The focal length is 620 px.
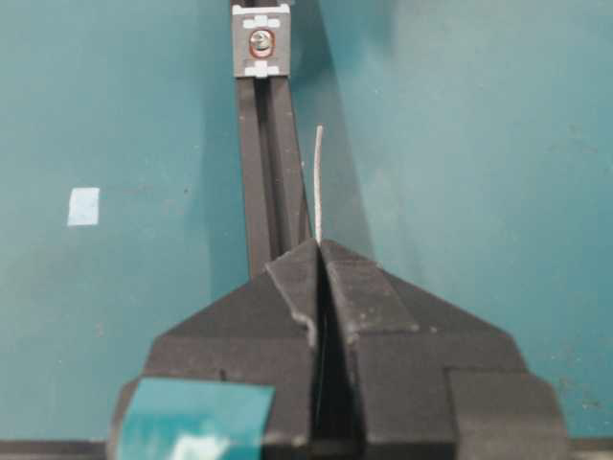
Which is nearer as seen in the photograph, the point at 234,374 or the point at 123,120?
the point at 234,374

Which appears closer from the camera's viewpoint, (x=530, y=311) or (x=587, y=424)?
(x=587, y=424)

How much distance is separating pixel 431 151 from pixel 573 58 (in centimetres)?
10.2

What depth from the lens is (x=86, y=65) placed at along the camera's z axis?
0.277 meters

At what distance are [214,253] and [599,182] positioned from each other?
15.9 centimetres

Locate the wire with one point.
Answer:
(318,182)

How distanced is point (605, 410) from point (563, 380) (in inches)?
0.59

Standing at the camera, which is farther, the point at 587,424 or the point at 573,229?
the point at 573,229

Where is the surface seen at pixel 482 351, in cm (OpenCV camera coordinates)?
(2.4, 1.5, 8.3)

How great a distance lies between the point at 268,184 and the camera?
19.9cm

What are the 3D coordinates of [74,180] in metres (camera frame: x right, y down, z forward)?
(-0.088, -0.022, 0.238)

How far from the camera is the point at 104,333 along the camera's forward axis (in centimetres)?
20.2

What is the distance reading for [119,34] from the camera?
291mm

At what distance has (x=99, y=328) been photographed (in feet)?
0.666

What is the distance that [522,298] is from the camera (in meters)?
0.220

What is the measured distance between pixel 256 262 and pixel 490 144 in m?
0.134

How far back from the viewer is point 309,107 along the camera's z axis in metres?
0.271

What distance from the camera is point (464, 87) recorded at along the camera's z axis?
0.932 ft
